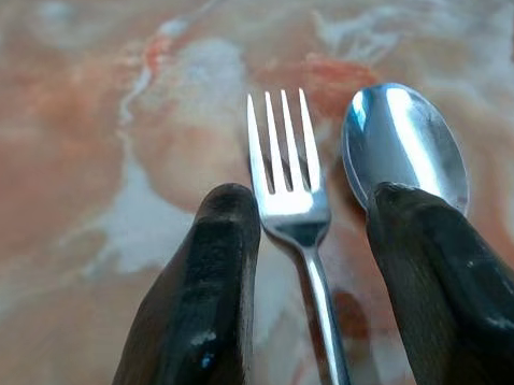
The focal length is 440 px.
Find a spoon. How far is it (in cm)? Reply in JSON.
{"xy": [398, 140], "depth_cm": 14.1}
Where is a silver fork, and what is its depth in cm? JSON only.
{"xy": [295, 215], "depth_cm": 13.6}
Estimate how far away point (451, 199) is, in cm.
13.4
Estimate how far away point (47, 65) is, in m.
0.19
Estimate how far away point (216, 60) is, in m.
0.19
